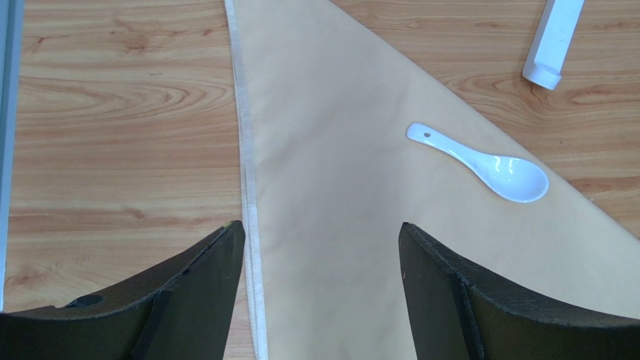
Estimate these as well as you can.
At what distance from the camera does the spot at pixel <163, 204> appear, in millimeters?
348

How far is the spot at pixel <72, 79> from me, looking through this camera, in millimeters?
363

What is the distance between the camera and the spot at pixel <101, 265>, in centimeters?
33.6

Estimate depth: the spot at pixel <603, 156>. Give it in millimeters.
382

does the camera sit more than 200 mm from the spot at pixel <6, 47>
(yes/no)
yes

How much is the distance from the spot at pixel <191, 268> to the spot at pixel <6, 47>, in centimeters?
47.0

